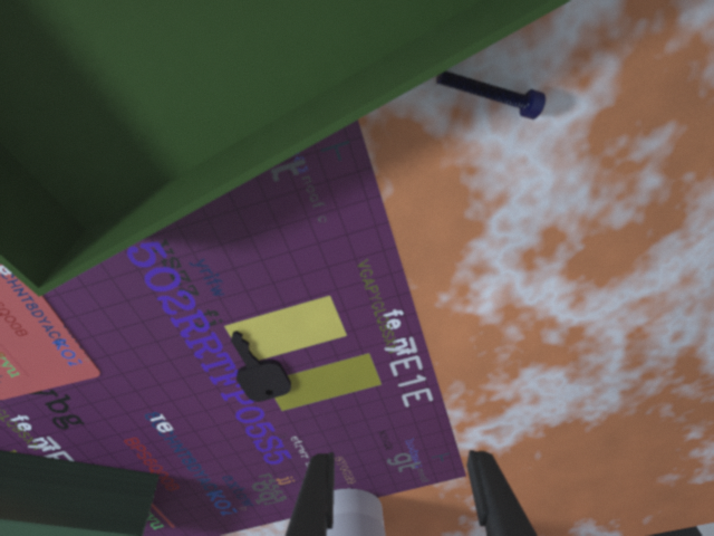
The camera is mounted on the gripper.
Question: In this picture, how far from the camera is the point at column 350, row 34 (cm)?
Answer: about 15.9 cm

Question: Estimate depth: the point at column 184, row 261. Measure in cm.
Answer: about 20.4 cm

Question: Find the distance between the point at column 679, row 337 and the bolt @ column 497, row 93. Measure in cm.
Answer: about 16.6 cm

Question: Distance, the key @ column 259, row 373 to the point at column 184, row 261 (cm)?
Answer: about 6.6 cm

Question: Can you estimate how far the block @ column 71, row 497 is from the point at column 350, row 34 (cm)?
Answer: about 25.3 cm

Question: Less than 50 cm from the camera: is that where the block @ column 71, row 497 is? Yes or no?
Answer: yes

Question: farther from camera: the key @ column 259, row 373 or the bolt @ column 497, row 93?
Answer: the key

